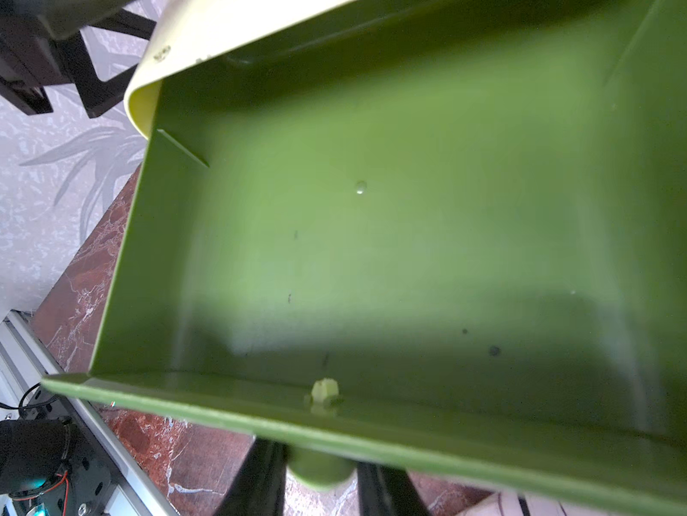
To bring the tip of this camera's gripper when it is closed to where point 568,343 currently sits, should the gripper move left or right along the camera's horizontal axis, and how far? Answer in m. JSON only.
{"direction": "right", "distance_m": 0.081}

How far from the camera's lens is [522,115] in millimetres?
118

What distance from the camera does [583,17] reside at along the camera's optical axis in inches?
4.54

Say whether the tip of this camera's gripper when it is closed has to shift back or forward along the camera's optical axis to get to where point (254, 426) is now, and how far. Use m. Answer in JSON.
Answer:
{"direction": "back", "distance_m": 0.030}

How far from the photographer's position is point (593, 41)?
0.114 meters

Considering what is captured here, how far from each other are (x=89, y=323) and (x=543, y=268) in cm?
53.2

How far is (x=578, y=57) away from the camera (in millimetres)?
116

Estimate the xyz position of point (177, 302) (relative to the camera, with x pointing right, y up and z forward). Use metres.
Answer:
(-0.082, -0.020, 0.135)

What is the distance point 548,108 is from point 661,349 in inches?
3.26

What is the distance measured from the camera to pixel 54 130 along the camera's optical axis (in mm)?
459

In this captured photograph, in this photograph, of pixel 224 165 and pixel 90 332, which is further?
pixel 90 332

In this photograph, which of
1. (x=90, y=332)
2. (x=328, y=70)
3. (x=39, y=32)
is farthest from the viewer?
(x=90, y=332)

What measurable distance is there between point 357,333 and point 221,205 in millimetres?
93

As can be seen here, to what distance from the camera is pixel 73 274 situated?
1.474 ft

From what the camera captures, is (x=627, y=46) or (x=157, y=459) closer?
(x=627, y=46)

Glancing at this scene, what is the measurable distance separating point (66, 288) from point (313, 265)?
545mm

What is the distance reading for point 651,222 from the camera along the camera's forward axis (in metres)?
0.098

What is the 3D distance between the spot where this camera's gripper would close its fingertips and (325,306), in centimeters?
4.5

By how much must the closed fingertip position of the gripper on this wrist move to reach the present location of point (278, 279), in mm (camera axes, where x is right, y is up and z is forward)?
(-24, 42, 40)

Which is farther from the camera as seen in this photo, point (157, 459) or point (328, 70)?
point (157, 459)

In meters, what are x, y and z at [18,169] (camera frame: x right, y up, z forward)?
(-0.537, 0.136, 0.433)

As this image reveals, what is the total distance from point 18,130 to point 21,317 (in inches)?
11.53

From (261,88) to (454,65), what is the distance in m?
0.098

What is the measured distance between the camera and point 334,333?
12.3 cm

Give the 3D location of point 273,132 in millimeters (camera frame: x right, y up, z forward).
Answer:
(-38, 62, 150)

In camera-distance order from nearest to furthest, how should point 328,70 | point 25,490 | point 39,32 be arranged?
point 39,32 < point 328,70 < point 25,490

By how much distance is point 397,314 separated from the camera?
0.117 m
